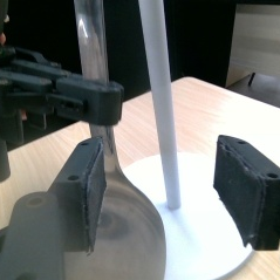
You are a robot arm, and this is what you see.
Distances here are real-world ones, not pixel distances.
Input: Based on this photo, what's the distance between pixel column 206, row 42 and pixel column 262, row 14? Reply in plain English.
Output: The 3D distance between pixel column 206, row 42 and pixel column 262, row 14 comes to 49.9 centimeters.
Input: Depth order question: does pixel column 218, row 38 come after pixel column 266, row 178 going away from the camera?
Output: Yep
Input: Between pixel column 36, row 163 and pixel column 218, row 38, how far is it? Reply in plain English.
Output: The vector from pixel column 218, row 38 to pixel column 36, row 163 has a length of 106.3 centimeters.
Input: Compute the depth of pixel column 228, row 29 in camera coordinates. Reply in plain English.
Output: Pixel column 228, row 29 is at a depth of 120.9 centimeters.
Input: Depth of pixel column 89, row 105 from the viewer? Reply in plain English.
Output: The camera is separated from pixel column 89, row 105 by 15.1 centimeters.
Input: What is the depth separation between pixel column 206, row 42 and pixel column 262, row 14, the farther of the two? Reply in plain English.
Output: Along the optical axis, pixel column 262, row 14 is offset behind pixel column 206, row 42 by 22.8 centimeters.
Input: Give the 3D distance separating pixel column 266, row 178 and pixel column 89, row 105. Reply in plain English.
Output: The direct distance between pixel column 266, row 178 and pixel column 89, row 105 works out to 10.9 centimeters.
Input: Estimate how far from the lens pixel column 36, row 163 is. Reply in plain English.
Output: From the viewpoint of this photo, pixel column 36, row 163 is 47.8 centimeters away.
